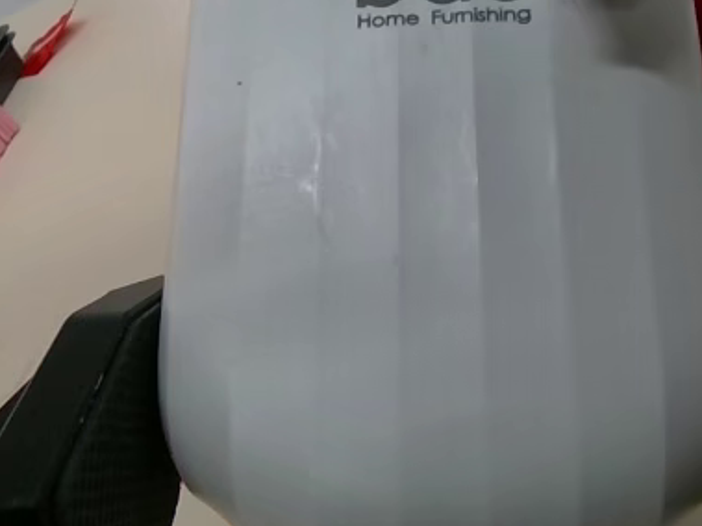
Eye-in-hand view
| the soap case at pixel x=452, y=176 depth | 6.9 cm |
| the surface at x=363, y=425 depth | 6.5 cm |
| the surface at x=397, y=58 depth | 7.3 cm |
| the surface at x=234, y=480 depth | 6.9 cm |
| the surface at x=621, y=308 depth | 6.6 cm |
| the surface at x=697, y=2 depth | 8.9 cm |
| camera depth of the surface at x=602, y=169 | 6.9 cm |
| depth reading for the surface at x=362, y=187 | 7.0 cm |
